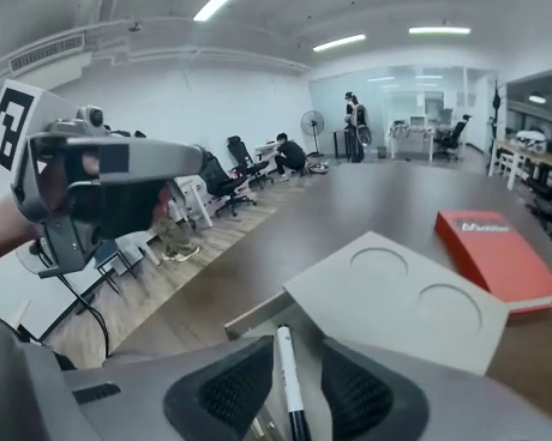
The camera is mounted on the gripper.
What's the distance to the white marker at (289, 382) from the camera position?
1. 14.1 centimeters
2. 23.5 centimeters
Answer:
1. 14.1 centimeters
Which sits in front relative to the camera, the shallow grey box at (252, 316) or the surface at (425, 103)?
1. the surface at (425, 103)
2. the shallow grey box at (252, 316)
Answer:
2. the shallow grey box at (252, 316)
Pick the nearer of the surface at (169, 270) and the surface at (292, 252).
1. the surface at (292, 252)
2. the surface at (169, 270)
Answer:
1. the surface at (292, 252)
Check which of the surface at (168, 273) and the surface at (288, 217) is farther from the camera.
1. the surface at (288, 217)
2. the surface at (168, 273)
Answer:
2. the surface at (168, 273)
The surface at (285, 188) or the surface at (381, 199), farther from camera?
1. the surface at (285, 188)
2. the surface at (381, 199)
Answer:
1. the surface at (285, 188)
The shallow grey box at (252, 316) to the white marker at (289, 382), how far?
1. 9.7 centimeters
2. 21.0 centimeters
Answer:
1. 9.7 centimeters
